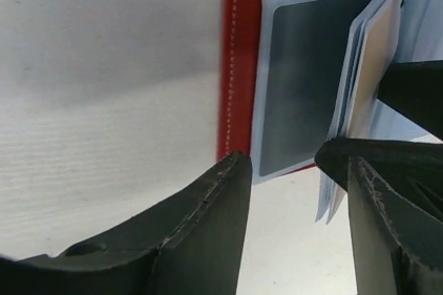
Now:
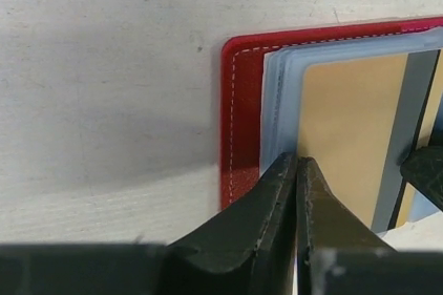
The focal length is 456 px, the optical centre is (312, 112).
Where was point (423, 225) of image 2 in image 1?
hidden
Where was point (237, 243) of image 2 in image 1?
on the gripper
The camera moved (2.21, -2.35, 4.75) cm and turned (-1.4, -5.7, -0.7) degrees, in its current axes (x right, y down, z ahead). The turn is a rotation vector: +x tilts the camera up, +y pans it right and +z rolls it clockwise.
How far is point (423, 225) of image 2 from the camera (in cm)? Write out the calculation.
Match in image 1: hidden, so can't triangulate
Estimated depth: about 23.8 cm
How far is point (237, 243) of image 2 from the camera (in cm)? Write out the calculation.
Match in image 1: it moves with the camera, so can't triangulate
Estimated depth: about 7.8 cm
